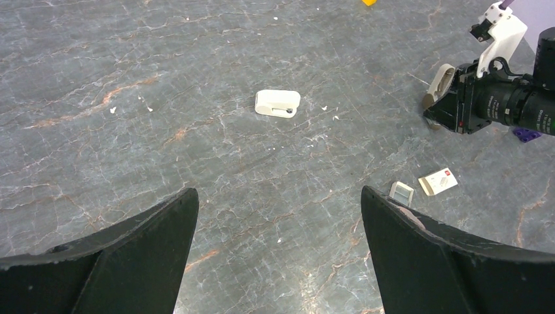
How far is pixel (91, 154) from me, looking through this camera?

about 14.1 inches

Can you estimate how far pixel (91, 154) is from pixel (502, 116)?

about 20.9 inches

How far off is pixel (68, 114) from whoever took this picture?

about 14.6 inches

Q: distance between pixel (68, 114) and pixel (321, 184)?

about 14.0 inches

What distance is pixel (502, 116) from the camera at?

about 14.3 inches

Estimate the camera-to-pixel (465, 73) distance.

about 15.1 inches

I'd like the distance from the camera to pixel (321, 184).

about 16.4 inches

